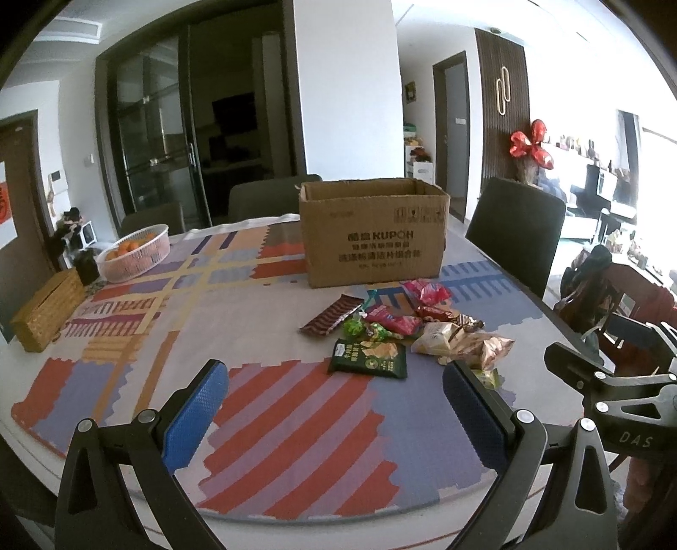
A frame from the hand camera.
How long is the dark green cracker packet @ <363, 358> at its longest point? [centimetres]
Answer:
~8.6 centimetres
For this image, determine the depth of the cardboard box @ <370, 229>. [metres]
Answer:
~0.381 metres
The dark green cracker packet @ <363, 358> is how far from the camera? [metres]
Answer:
~0.289 metres
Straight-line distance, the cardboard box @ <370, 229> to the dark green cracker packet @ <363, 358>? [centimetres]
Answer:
~19.2 centimetres
